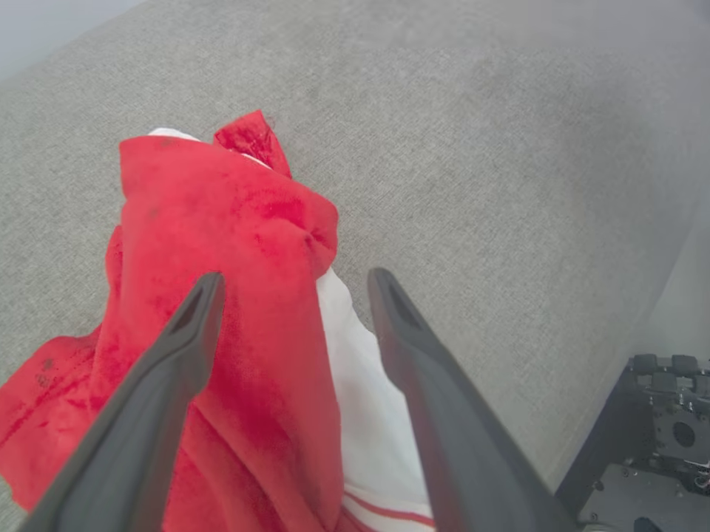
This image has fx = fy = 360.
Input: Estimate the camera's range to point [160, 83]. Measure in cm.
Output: 25.6 cm
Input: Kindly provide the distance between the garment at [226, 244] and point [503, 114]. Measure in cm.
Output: 22.9 cm
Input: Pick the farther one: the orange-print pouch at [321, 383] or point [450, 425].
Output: The camera can't see the orange-print pouch from here.
